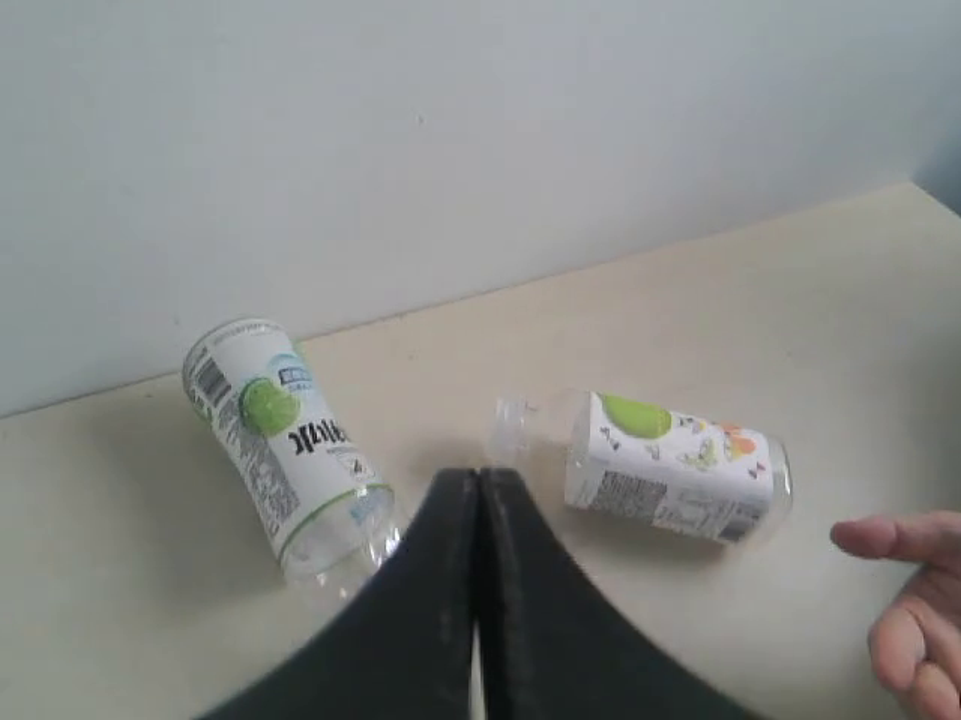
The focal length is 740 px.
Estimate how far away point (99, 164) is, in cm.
36.9
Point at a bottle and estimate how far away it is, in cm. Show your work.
Pixel: (682, 473)
Edge pixels: (494, 427), (792, 499)
Size in the image = √((792 − 494)² + (499 − 427)²) = 307 px
Actual size ≈ 18.3 cm
Depth = focal length × actual size ÷ size in the image = 740 × 18.3 ÷ 307 = 44.1 cm
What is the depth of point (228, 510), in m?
0.431
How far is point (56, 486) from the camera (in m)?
0.424
